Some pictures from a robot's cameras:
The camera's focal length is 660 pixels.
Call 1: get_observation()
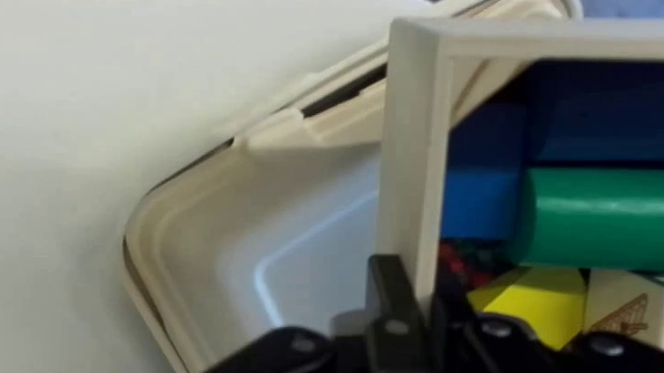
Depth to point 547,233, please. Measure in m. Estimated at 0.188 m.
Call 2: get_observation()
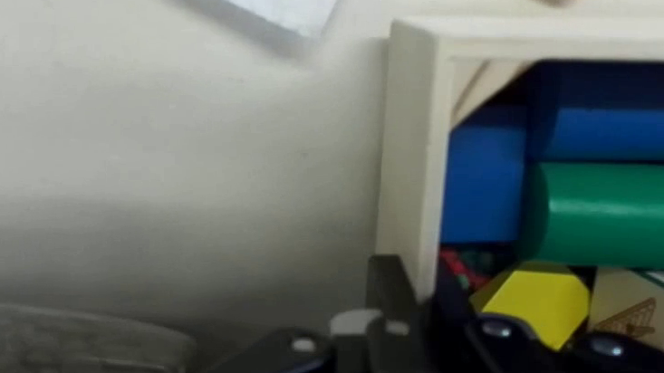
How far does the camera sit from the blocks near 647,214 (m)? Approximately 0.173 m.
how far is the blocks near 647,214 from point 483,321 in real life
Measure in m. About 0.068 m.
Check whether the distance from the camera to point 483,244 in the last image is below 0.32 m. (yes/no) Yes
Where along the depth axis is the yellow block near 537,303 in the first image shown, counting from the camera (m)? Approximately 0.208 m.
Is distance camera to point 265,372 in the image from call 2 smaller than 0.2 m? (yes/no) Yes
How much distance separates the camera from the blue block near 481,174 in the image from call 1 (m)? About 0.193 m.
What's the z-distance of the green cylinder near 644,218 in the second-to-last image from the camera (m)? The camera is 0.189 m from the green cylinder near 644,218 in the second-to-last image.
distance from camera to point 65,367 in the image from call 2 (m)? 0.153 m.
